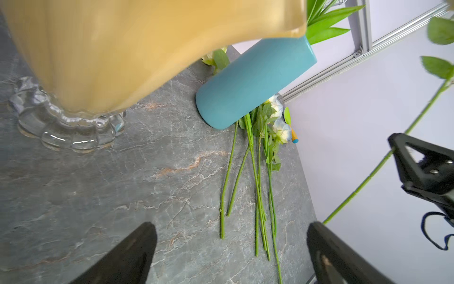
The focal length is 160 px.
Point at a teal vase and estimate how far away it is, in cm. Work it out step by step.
Pixel: (278, 59)
Edges: (201, 116), (306, 38)
Size in the image = sqrt((306 - 201)^2 + (116 - 38)^2) = 131 px
True size ≈ 20.7 cm
Distance = focal length * true size / size in the image = 160 * 20.7 / 131 = 25.3 cm
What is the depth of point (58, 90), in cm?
10.7
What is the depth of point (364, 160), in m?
0.621
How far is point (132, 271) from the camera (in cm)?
7.8
